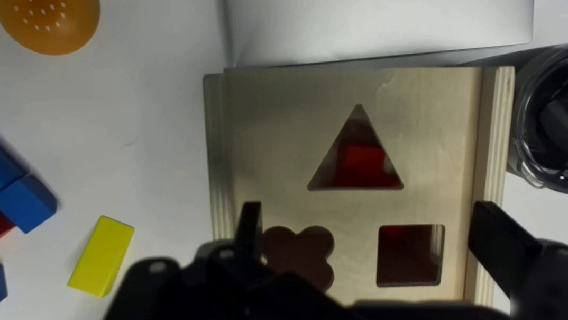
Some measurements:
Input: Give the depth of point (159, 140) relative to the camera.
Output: 309 millimeters.
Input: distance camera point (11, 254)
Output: 320 millimeters.
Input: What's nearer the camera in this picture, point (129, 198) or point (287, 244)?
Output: Point (287, 244).
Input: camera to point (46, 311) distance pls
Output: 331 millimeters.
